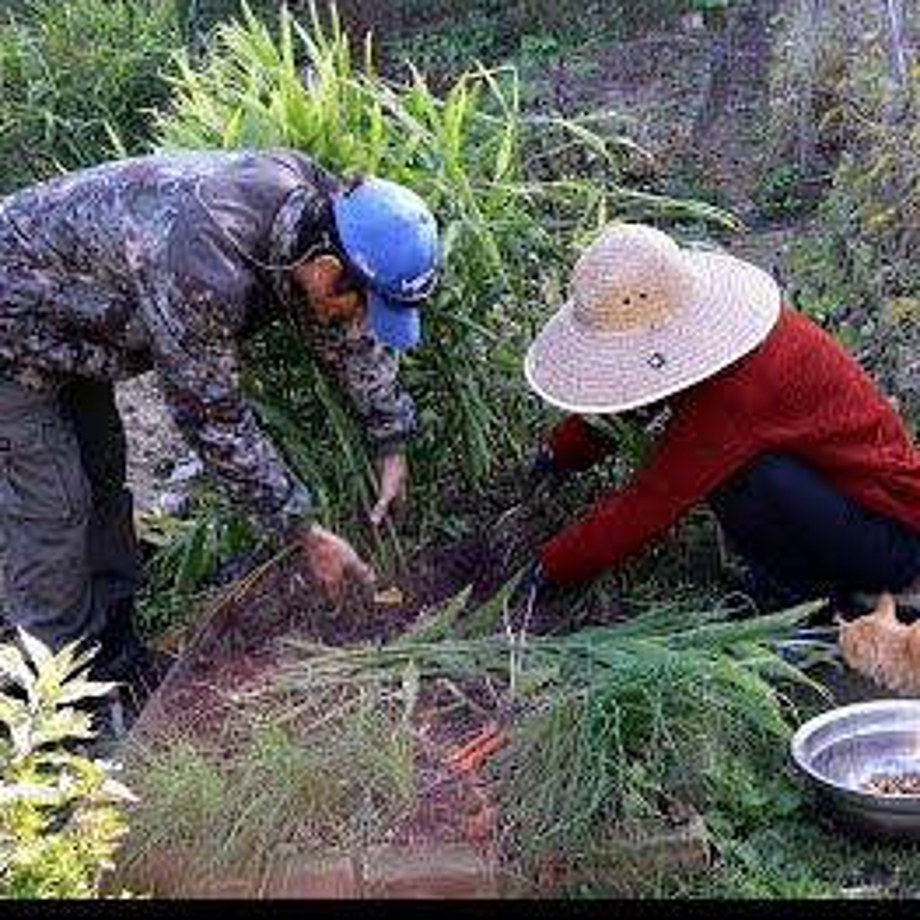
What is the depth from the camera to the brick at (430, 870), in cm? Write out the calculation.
Opposite edges: (361, 870), (498, 870)
Physical size across the line of sight ≈ 23.6 cm
Apparent size = 498 − 361 = 137 px
Focal length ≈ 1890 px
Distance = focal length × physical size / apparent size = 1890 × 23.6 / 137 = 325.6 cm
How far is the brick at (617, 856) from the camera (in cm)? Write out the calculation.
Opposite edges: (506, 892), (709, 838)
Physical size across the line of sight ≈ 36.6 cm
Apparent size = √((709 − 506)² + (892 − 838)²) = 210 px
Distance = focal length × physical size / apparent size = 1890 × 36.6 / 210 = 329.4 cm
